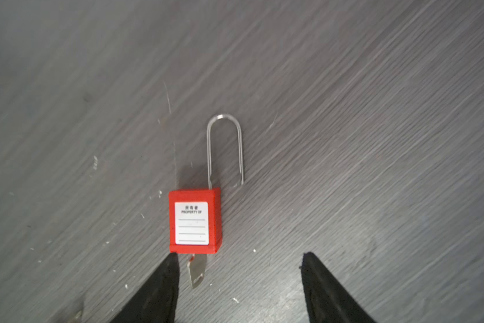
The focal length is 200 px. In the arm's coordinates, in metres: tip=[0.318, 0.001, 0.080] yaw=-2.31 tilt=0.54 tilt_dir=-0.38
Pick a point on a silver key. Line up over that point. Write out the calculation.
Silver key: pixel (196, 271)
Going straight down, the gripper lands at: (257, 216)
Offset right in the image ≈ -0.055 m
Offset up in the image ≈ -0.047 m
Image right, in the arm's axes = (cos(yaw), sin(yaw)) = (cos(-2.31), sin(-2.31)) = (-0.674, -0.739)
Image up, in the arm's axes = (-sin(yaw), cos(yaw)) = (0.739, -0.674)
Move = offset right × image right + offset up × image up = -0.055 × (-0.674, -0.739) + (-0.047) × (0.739, -0.674) = (0.002, 0.072) m
Target = tip + move = (0.318, 0.001) + (0.002, 0.072) = (0.320, 0.073) m
Distance to move = √(0.002² + 0.072²) = 0.072 m
Lined up to begin with (within 0.02 m)? 0.072 ≥ 0.02, so no
